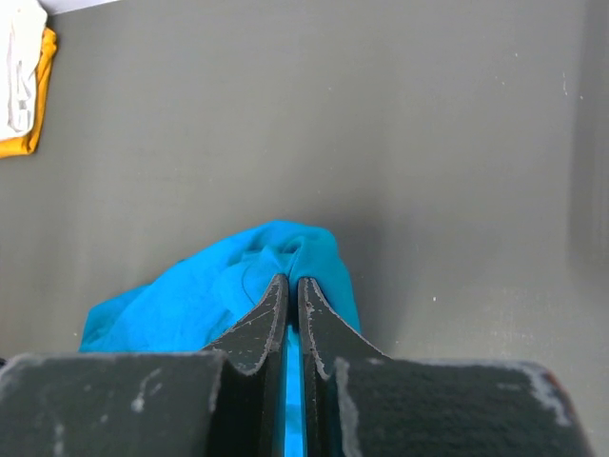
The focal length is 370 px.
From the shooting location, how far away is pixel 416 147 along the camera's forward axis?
0.356 m

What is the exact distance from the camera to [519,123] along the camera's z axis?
327mm

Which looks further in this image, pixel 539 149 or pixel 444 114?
pixel 444 114

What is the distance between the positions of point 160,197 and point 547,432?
0.476 metres

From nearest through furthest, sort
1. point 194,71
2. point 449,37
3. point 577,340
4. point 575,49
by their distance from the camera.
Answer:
point 577,340 < point 575,49 < point 449,37 < point 194,71

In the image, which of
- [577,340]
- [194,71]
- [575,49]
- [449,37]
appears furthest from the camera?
[194,71]

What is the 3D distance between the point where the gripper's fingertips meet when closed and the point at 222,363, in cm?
11.6

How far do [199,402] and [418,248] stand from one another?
1.091 feet

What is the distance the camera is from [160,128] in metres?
0.473

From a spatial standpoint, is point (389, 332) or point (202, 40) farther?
point (202, 40)

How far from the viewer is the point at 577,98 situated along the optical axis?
31.3cm

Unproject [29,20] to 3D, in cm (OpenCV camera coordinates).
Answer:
(-40.9, -31.4, 54.9)

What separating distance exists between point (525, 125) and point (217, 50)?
354 millimetres

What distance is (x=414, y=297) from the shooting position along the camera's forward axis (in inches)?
13.35

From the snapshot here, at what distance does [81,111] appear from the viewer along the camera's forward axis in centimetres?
53.1

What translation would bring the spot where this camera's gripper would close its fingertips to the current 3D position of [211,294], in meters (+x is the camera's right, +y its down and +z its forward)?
(-0.084, 0.040, 0.206)

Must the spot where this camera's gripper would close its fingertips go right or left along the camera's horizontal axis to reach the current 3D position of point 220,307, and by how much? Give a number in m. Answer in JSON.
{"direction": "left", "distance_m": 0.076}

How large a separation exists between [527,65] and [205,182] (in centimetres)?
34.7

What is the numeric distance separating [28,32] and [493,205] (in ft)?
2.209

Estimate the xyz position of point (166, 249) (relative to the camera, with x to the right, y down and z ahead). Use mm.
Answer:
(-166, 22, 445)

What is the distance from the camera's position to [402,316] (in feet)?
1.117

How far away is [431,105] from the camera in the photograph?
356mm

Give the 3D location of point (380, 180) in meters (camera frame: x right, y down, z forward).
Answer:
(0.074, -0.050, 0.364)

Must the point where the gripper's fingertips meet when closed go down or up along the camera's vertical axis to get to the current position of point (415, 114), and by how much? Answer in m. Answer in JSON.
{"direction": "up", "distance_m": 0.133}

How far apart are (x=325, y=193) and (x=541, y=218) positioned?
19.4 cm

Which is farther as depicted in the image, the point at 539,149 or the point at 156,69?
the point at 156,69

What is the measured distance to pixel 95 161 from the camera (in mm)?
507
